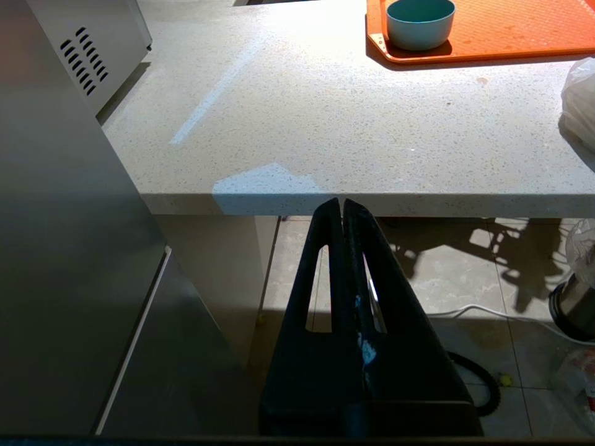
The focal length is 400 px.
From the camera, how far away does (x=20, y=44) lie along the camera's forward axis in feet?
0.918

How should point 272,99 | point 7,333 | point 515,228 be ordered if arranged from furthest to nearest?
point 515,228 → point 272,99 → point 7,333

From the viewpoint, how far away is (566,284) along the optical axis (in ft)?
3.599

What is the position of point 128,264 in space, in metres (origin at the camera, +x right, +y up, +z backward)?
(-0.170, -0.042, -0.409)

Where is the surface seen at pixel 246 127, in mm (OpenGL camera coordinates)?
(-71, 135, -574)

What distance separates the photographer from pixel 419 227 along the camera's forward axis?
55.92 inches

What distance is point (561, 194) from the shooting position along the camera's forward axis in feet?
1.398

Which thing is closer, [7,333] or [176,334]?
[7,333]

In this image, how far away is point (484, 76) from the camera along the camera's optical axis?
0.589 metres

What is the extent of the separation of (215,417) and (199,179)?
1.286ft

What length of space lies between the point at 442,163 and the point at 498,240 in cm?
101.8

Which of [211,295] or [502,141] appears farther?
[211,295]

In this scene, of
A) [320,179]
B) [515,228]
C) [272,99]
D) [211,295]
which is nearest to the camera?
[320,179]

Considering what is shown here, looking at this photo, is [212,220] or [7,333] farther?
[212,220]

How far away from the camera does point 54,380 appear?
0.992 feet

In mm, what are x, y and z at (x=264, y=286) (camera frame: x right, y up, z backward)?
(-103, -205, -1300)

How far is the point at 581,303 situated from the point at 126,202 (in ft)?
3.713

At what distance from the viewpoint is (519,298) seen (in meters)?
1.192

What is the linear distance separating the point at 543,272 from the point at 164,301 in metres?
1.204

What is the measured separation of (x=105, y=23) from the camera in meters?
0.604

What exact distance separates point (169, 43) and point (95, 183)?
0.550 metres

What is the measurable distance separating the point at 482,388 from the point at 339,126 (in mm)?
872

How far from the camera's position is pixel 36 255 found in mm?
289
